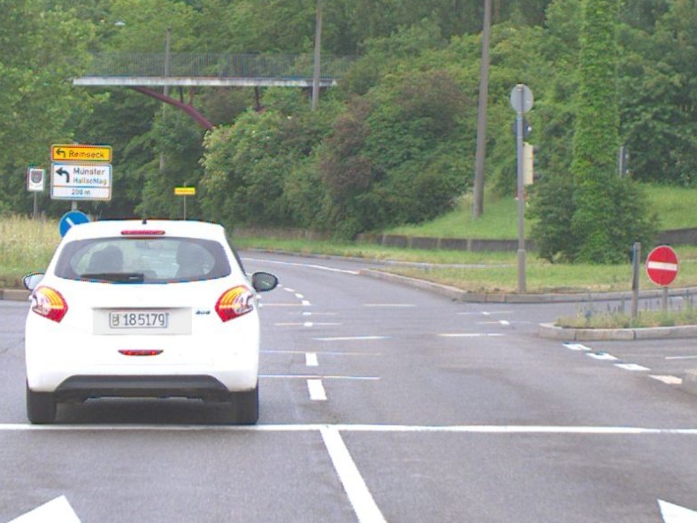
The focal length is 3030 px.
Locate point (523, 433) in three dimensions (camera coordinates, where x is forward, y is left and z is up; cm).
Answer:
(2124, -121, -119)

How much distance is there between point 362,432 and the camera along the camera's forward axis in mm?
20975

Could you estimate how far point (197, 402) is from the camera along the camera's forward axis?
21.3 metres

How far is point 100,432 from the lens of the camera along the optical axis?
20.8m

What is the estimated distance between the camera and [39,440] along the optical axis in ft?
65.2

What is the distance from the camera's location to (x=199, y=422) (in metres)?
21.7

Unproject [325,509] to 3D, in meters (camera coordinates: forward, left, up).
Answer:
(15.71, 0.12, -1.27)

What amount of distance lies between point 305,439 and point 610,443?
2.04 m

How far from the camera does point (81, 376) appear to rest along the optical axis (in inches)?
808

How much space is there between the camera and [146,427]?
70.2 ft

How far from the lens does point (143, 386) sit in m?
20.6

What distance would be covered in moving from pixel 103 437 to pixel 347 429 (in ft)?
6.05

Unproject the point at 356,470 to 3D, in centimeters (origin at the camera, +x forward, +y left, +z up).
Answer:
(1799, -4, -123)

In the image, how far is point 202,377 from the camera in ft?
67.2
